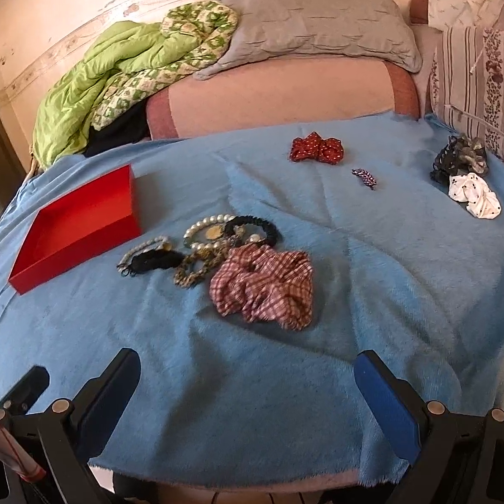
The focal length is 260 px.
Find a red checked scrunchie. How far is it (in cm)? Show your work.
Position in the image: (265, 287)
Endpoints: (213, 275), (312, 293)
Size in the image = sqrt((312 - 213)**2 + (293 - 275)**2) = 101 px
Actual size ~ 8.1 cm
Distance = focal length * actual size / size in the image = 260 * 8.1 / 101 = 20.9 cm
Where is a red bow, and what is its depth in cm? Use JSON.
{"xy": [318, 150], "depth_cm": 37.0}
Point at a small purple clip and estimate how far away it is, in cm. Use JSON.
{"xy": [365, 179], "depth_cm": 32.5}
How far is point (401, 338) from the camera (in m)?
0.15
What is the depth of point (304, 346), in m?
0.18
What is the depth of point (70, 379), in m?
0.20
